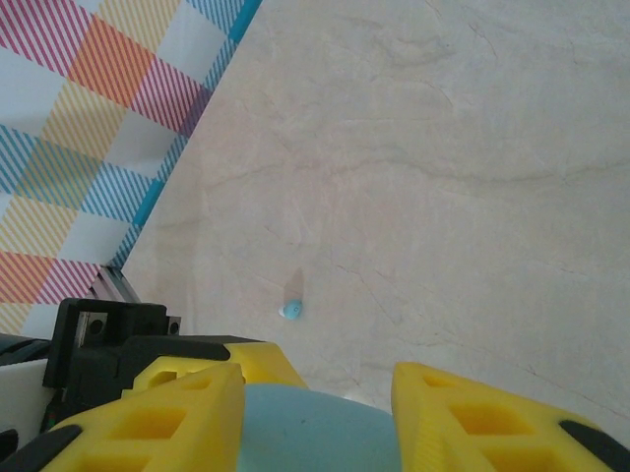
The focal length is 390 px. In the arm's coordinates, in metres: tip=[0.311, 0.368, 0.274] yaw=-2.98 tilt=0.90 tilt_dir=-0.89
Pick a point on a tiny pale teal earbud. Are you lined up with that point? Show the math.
Tiny pale teal earbud: pixel (291, 310)
Going straight down, the gripper lands at: (491, 360)
Offset right in the picture ≈ -0.186 m
Offset up in the picture ≈ 0.052 m
Picture right, in the arm's axes = (cos(yaw), sin(yaw)) = (cos(-2.98), sin(-2.98)) = (-0.987, -0.161)
Picture up, in the arm's axes = (-sin(yaw), cos(yaw)) = (0.161, -0.987)
Move = offset right × picture right + offset up × picture up = -0.186 × (-0.987, -0.161) + 0.052 × (0.161, -0.987) = (0.192, -0.021) m
Goal = tip + move = (0.311, 0.368) + (0.192, -0.021) = (0.503, 0.347) m
Distance to move = √(0.192² + (-0.021)²) = 0.193 m
Lined up (within 0.02 m)? 0.193 ≥ 0.02, so no
